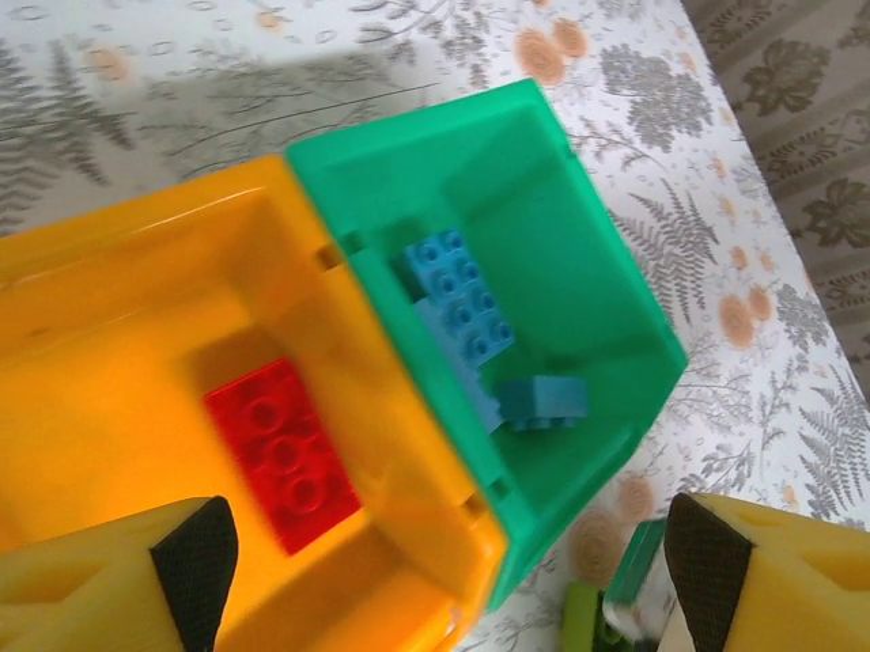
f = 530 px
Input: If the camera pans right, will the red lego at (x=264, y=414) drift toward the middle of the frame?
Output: no
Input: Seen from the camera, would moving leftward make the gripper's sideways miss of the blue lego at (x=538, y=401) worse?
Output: yes
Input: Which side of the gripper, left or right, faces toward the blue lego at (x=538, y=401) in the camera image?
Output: right
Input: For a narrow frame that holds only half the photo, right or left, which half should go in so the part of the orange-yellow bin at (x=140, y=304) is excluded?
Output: right
